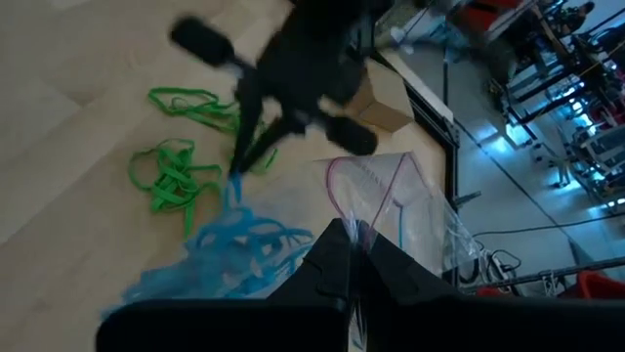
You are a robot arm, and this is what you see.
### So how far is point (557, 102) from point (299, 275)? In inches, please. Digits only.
181.9

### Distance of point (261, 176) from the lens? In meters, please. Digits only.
0.382

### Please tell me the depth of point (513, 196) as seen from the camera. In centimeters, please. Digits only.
300.7

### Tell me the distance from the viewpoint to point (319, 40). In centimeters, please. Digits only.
25.4

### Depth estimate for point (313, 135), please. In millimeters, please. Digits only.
473

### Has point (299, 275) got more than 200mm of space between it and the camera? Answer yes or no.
No

